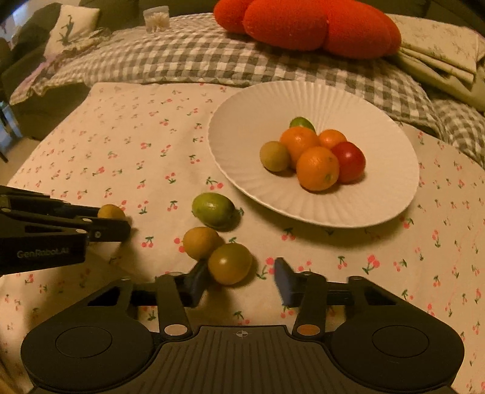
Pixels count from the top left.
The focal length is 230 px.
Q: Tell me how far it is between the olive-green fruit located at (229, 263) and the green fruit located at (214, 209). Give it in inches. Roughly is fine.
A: 2
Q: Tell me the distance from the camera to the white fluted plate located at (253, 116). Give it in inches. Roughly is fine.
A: 9
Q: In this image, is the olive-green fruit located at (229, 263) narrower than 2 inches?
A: yes
